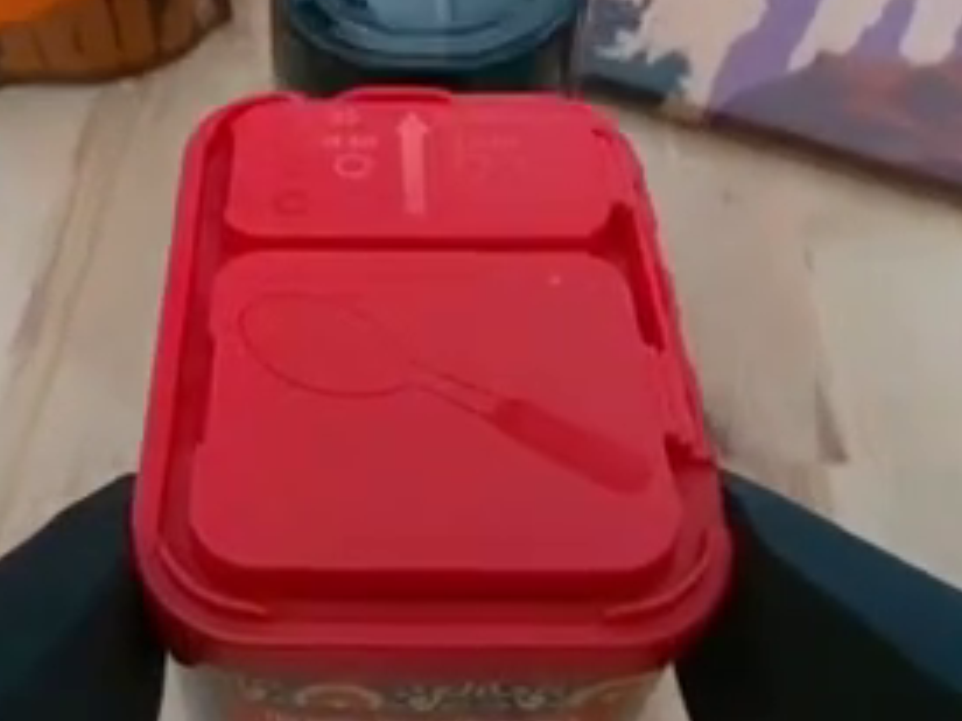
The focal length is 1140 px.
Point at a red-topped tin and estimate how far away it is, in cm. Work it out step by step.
Location: (432, 544)
Opposite edges: (138, 500), (718, 500)
Size in pixels = 718 - 138 = 580 px
Physical size ≈ 4.6 cm
Depth = focal length × physical size / size in pixels = 1140 × 4.6 / 580 = 9.0 cm
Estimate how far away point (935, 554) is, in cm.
21.3
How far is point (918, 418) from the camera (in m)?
0.233
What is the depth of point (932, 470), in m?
0.225
